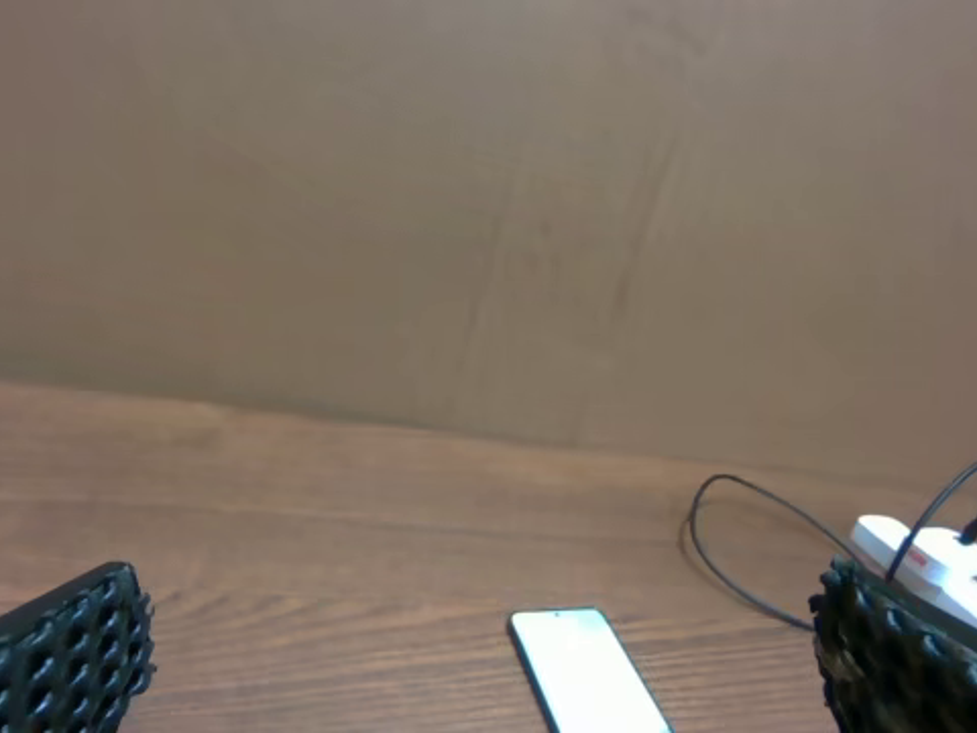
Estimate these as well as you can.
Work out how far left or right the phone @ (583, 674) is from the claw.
Right by 77 millimeters.
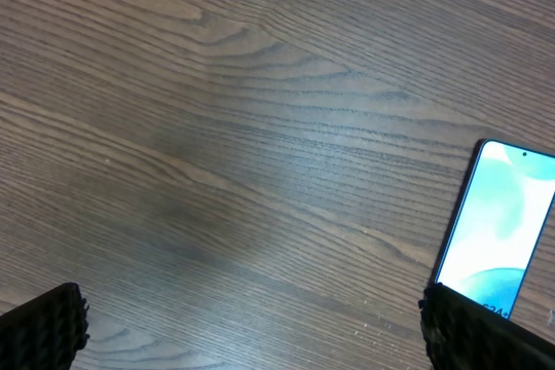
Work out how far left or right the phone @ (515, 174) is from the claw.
Right by 231 millimeters.
